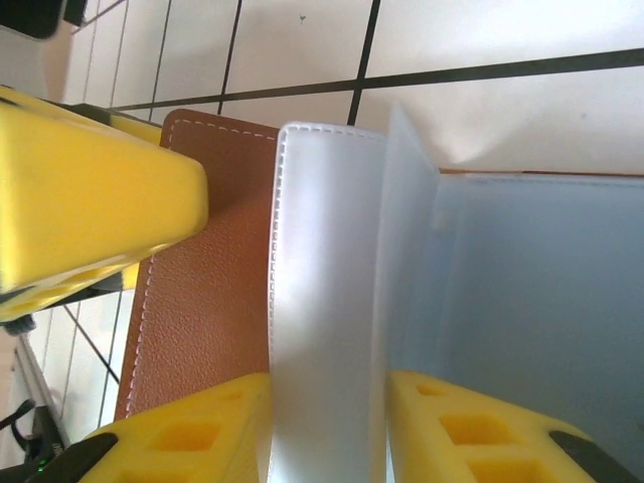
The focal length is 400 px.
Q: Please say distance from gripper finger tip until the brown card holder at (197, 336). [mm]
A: around 39 mm
